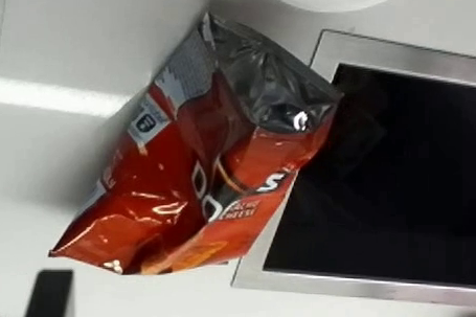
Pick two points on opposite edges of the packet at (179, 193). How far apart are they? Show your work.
True size ~ 15.6 cm
Edge pixels: (124, 273), (282, 49)
Size in pixels = sqrt((282 - 124)**2 + (273 - 49)**2) = 274 px
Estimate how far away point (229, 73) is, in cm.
39.4
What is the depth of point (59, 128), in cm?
45.4
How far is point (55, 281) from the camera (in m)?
0.148
